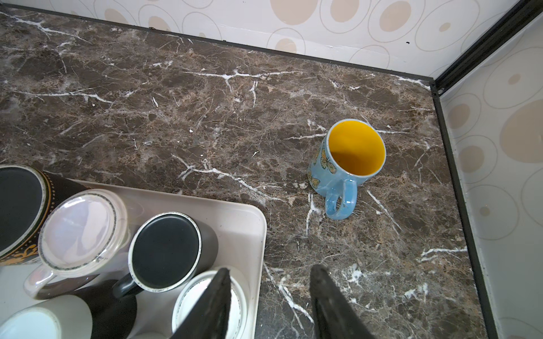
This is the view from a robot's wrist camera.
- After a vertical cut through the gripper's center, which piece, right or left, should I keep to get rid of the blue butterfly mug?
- left
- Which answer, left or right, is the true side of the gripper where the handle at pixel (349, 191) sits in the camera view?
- right
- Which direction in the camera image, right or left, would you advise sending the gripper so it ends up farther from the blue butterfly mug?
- left
